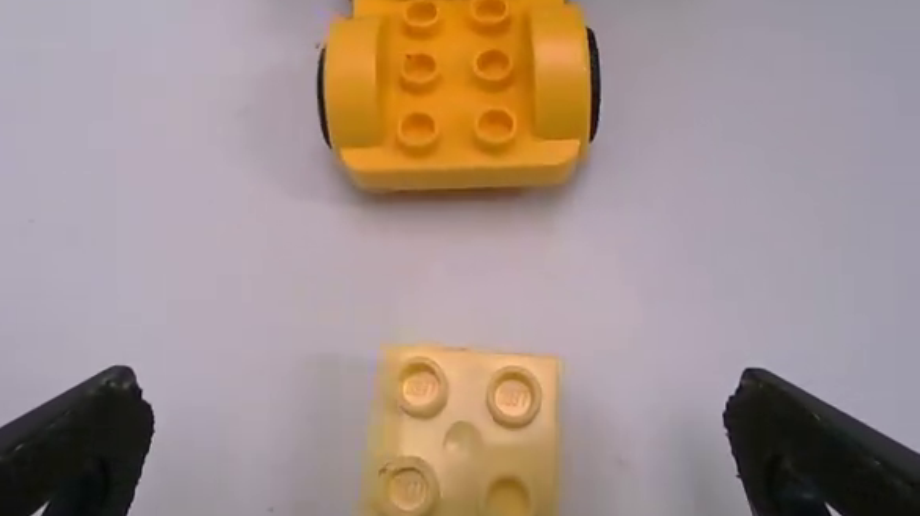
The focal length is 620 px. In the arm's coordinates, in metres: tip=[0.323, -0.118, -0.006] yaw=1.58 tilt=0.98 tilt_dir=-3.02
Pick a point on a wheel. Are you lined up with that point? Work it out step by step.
Wheel: pixel (321, 63)
Spot straight below the gripper: (445, 413)
Error right in the picture ≈ -0.025 m
Error up in the picture ≈ 0.072 m
Picture right, in the arm's axes = (cos(yaw), sin(yaw)) = (cos(1.58), sin(1.58)) = (-0.009, 1.000)
Picture up, in the arm's axes = (-sin(yaw), cos(yaw)) = (-1.000, -0.009)
Move = error right × picture right + error up × picture up = -0.025 × (-0.009, 1.000) + 0.072 × (-1.000, -0.009) = (-0.072, -0.026) m
Target = tip + move = (0.323, -0.118) + (-0.072, -0.026) = (0.251, -0.144) m
Length of the move = √((-0.072)² + (-0.026)²) = 0.077 m
Lined up (within 0.02 m)? 0.077 ≥ 0.02, so no
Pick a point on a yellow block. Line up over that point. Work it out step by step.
Yellow block: pixel (454, 94)
Spot straight below the gripper: (445, 413)
Error right in the picture ≈ 0.004 m
Error up in the picture ≈ 0.067 m
Picture right, in the arm's axes = (cos(yaw), sin(yaw)) = (cos(1.58), sin(1.58)) = (-0.009, 1.000)
Picture up, in the arm's axes = (-sin(yaw), cos(yaw)) = (-1.000, -0.009)
Move = error right × picture right + error up × picture up = 0.004 × (-0.009, 1.000) + 0.067 × (-1.000, -0.009) = (-0.067, 0.003) m
Target = tip + move = (0.323, -0.118) + (-0.067, 0.003) = (0.256, -0.115) m
Length of the move = √((-0.067)² + 0.003²) = 0.067 m
Lined up before moving (within 0.02 m)? 0.067 ≥ 0.02, so no
